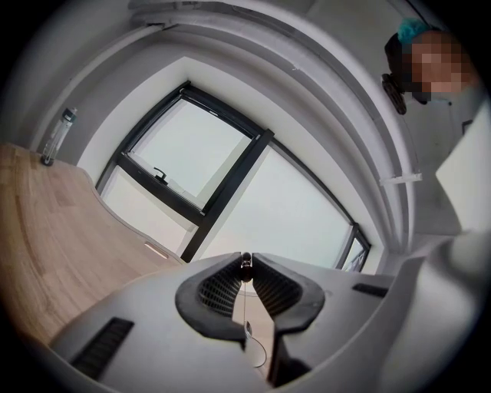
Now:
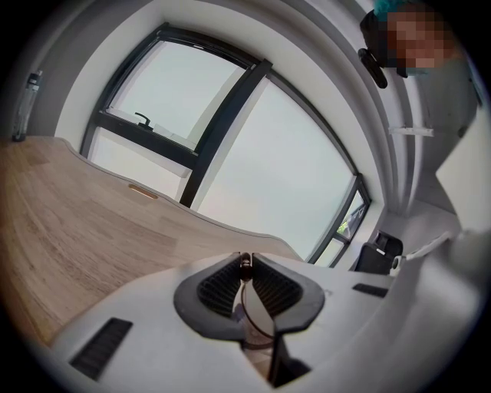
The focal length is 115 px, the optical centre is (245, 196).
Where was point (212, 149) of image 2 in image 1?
[217, 211]
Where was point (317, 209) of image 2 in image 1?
[314, 262]
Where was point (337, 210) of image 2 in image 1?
[335, 261]
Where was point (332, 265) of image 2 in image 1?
hidden
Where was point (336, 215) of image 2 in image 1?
[335, 263]
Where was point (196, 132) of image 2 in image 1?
[205, 192]
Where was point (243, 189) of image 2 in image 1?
[242, 246]
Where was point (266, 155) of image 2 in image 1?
[265, 215]
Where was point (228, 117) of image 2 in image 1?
[234, 183]
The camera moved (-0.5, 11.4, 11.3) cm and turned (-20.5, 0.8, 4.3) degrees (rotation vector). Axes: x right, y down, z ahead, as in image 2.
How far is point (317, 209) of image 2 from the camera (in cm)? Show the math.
Match in image 1: (314, 262)
Lens distortion: too large to triangulate
Depth by eye: about 115.2 cm
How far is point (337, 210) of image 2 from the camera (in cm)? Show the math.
Match in image 1: (335, 261)
Lens distortion: too large to triangulate
Depth by eye: about 128.5 cm
